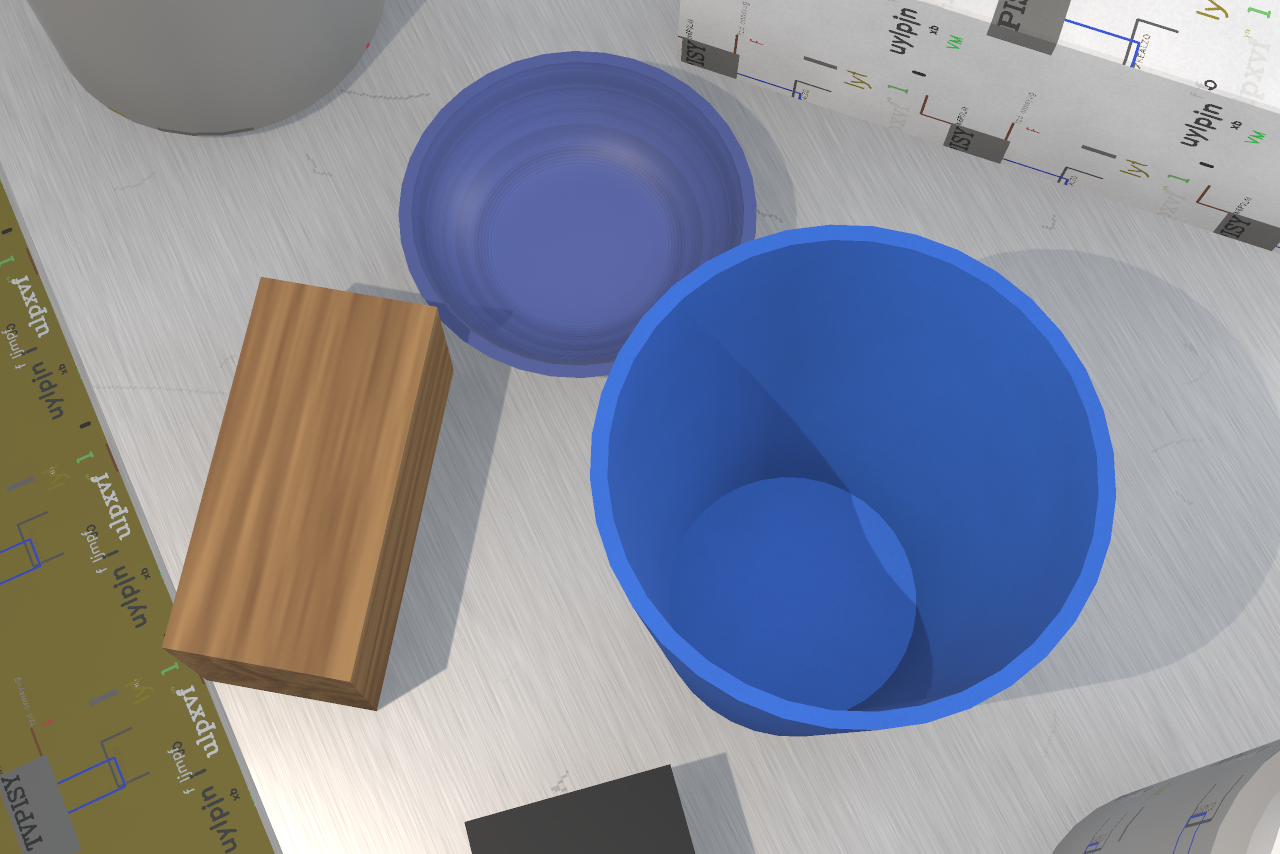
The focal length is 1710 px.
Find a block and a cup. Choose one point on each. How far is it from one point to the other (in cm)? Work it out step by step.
Block: pixel (314, 495), depth ≈ 36.1 cm
Cup: pixel (851, 481), depth ≈ 39.6 cm
Difference in the image plane ≈ 11.8 cm
Depth difference = 39.6 - 36.1 = 3.5 cm
Total distance = sqrt(difference in the image plane^2 + depth difference^2) = sqrt(11.8^2 + 3.5^2) = 12.3 cm
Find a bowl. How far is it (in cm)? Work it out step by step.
Pixel: (568, 206)
Edge pixels: (440, 319), (690, 87)
Span in pixels = sqrt((690 - 440)^2 + (319 - 87)^2) = 341 px
True span ≈ 8.3 cm
Distance = focal length * true span / span in pixels = 1710 * 8.3 / 341 = 41.6 cm
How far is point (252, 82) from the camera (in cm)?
40.6
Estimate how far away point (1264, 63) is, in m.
0.374
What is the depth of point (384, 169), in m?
0.430
